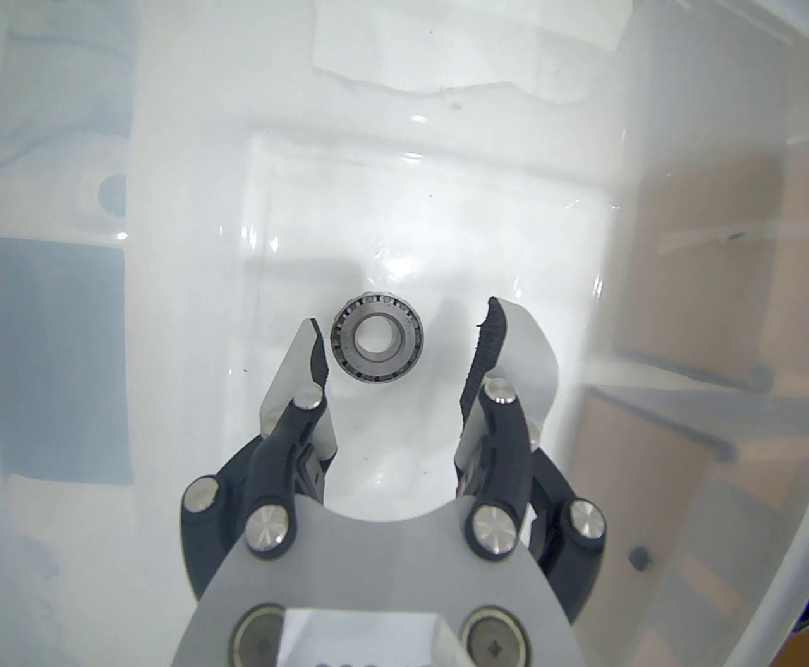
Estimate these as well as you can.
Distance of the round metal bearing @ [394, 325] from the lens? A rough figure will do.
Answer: 5 in.
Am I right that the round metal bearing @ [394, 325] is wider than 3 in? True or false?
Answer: False.
